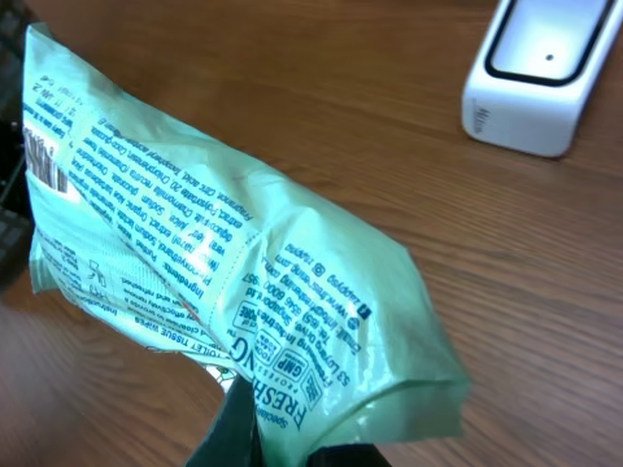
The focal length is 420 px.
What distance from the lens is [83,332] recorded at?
49.5 cm

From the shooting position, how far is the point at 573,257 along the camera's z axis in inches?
13.16

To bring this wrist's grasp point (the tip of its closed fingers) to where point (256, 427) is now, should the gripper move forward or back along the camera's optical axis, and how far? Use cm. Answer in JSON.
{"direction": "back", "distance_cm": 3.0}

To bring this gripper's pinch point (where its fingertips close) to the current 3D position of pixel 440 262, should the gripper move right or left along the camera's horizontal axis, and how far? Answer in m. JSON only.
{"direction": "right", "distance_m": 0.117}

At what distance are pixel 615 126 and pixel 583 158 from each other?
0.127 feet

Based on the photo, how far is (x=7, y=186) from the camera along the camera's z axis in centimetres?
32.4

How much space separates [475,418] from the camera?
31.2 centimetres

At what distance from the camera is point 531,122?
1.141ft

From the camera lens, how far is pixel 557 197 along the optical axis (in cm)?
35.8

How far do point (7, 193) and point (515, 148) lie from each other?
1.412ft

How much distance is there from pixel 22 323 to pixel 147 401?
0.853ft

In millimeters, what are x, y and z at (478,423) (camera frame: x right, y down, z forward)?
(120, 137, 310)

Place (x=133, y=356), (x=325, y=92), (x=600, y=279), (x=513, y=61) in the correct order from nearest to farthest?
(x=600, y=279) < (x=513, y=61) < (x=133, y=356) < (x=325, y=92)

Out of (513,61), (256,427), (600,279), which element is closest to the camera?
(256,427)

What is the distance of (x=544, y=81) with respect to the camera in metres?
0.33

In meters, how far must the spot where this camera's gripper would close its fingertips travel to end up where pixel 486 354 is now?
0.28

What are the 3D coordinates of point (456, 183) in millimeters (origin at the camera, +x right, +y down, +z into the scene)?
(133, -46, 396)

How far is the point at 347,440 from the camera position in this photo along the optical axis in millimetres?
70

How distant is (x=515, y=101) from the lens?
0.34 meters

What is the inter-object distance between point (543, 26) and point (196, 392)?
1.435 feet

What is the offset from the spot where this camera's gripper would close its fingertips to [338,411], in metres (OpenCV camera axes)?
(0.010, -0.004, -0.024)

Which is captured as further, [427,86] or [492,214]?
[427,86]

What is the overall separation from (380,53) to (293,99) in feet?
0.38

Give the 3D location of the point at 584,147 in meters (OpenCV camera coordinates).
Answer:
(0.230, -0.073, 0.367)

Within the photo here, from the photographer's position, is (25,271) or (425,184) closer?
(425,184)

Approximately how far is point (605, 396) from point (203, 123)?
51.8cm
